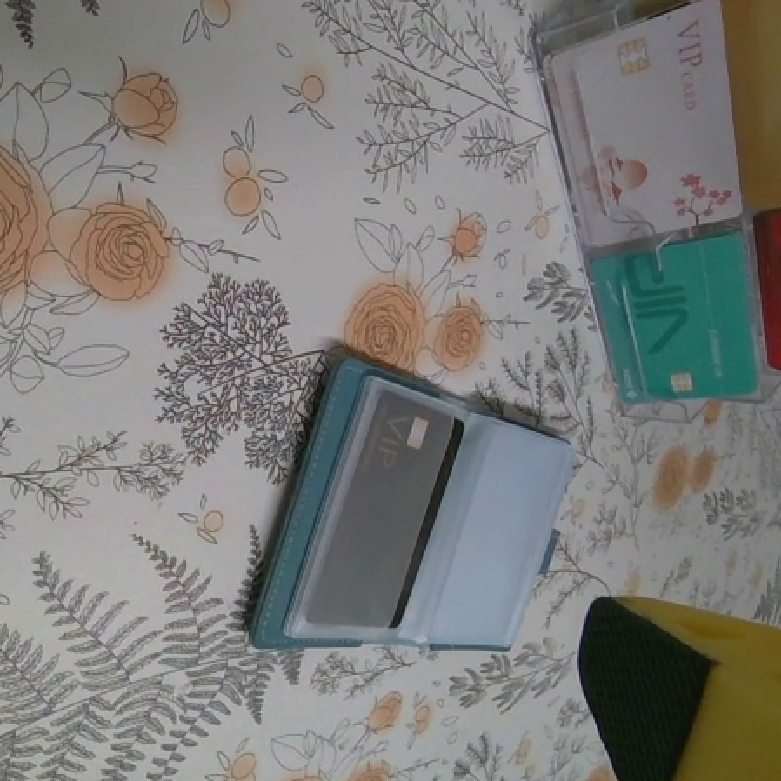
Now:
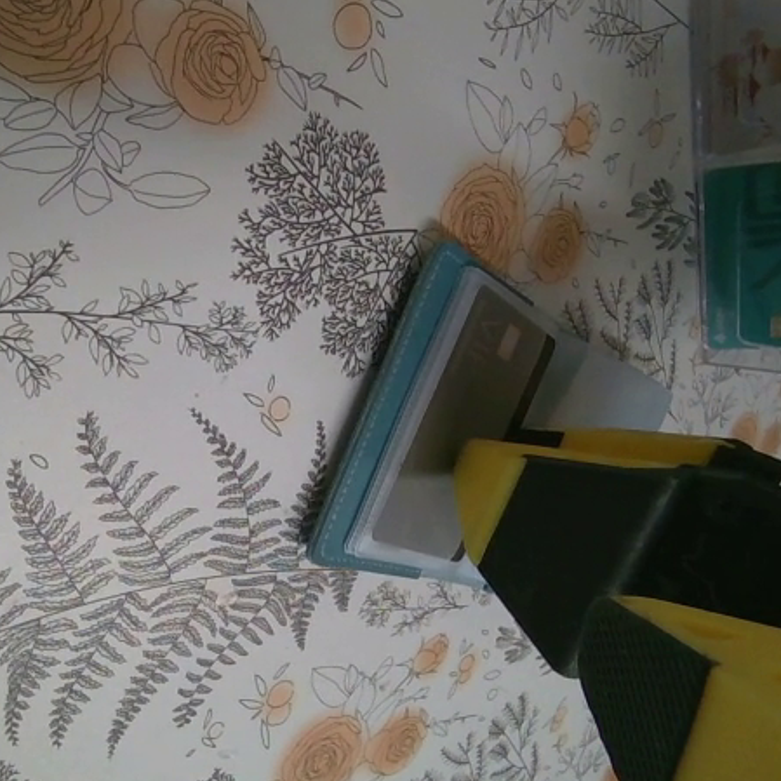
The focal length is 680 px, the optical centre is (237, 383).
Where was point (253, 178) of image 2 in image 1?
[167, 336]
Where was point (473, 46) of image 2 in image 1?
[357, 189]
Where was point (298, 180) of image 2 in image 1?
[208, 330]
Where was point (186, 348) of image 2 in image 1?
[123, 485]
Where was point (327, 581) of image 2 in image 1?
[276, 661]
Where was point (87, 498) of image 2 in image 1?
[47, 623]
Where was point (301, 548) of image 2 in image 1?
[246, 636]
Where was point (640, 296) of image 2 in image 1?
[549, 365]
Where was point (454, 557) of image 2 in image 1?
[392, 624]
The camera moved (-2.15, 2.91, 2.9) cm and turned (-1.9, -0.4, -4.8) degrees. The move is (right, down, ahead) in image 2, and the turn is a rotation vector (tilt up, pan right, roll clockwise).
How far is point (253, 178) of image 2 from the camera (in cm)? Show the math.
Same point in image 1: (167, 336)
Lens distortion: small
With the camera's turn undone = (167, 336) rotated by (1.9, 0.4, 4.8) degrees = (177, 308)
Parallax in y = 308 - 178 = 130 px
Pixels from centre = 308 - 383 = -75 px
Depth = (focal length × move down - pixels from centre × move ahead) / parallax = (680 × 2.91 - (-75) × 2.9) / 130 = (1978.8 - (-217.5)) / 130 = 2196.3 / 130 = 16.9 cm
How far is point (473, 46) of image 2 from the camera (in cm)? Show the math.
Same point in image 1: (357, 189)
Lens distortion: small
With the camera's turn undone = (357, 189) rotated by (1.9, 0.4, 4.8) degrees = (380, 175)
Parallax in y = 175 - 46 = 129 px
Pixels from centre = 175 - 383 = -208 px
Depth = (focal length × move down - pixels from centre × move ahead) / parallax = (680 × 2.91 - (-208) × 2.9) / 129 = (1978.8 - (-603.2)) / 129 = 2582 / 129 = 20.0 cm
